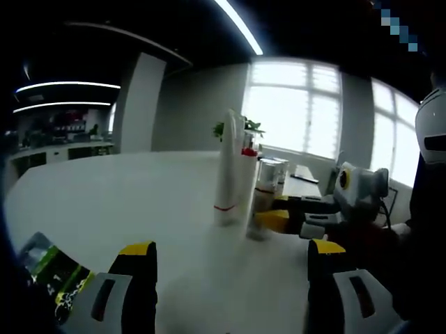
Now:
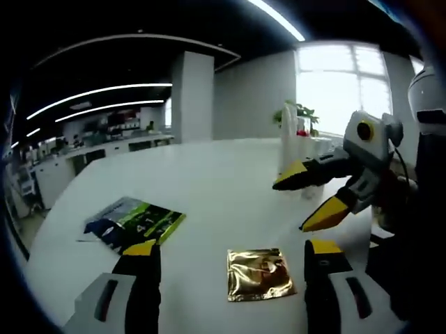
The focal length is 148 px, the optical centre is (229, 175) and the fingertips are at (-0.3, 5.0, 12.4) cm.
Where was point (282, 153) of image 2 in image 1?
[222, 172]
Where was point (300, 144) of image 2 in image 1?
[245, 164]
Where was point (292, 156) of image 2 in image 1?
[235, 177]
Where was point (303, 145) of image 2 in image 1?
[249, 165]
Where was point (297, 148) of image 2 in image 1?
[242, 169]
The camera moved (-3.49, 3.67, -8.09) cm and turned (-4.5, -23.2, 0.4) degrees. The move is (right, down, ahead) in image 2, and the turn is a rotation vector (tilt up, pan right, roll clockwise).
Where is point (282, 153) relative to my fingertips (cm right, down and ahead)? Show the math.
Same point in image 1: (222, 172)
Lens distortion: too large to triangulate
Depth by eye ~ 29.4 cm
Right of the camera ~ 11.0 cm
Down from the camera ~ -4.6 cm
Offset = (right, down, depth) - fingertips = (11.0, -4.6, 29.4) - (-0.3, 5.0, 12.4) = (11.3, -9.6, 17.0) cm
Between the fingers? no
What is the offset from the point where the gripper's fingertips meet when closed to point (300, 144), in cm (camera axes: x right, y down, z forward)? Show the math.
Same point in image 1: (245, 164)
Lens distortion: too large to triangulate
Depth by eye ~ 30.1 cm
Right of the camera ~ 15.9 cm
Down from the camera ~ -7.0 cm
Offset = (right, down, depth) - fingertips = (15.9, -7.0, 30.1) - (-0.3, 5.0, 12.4) = (16.2, -12.0, 17.7) cm
Between the fingers? no
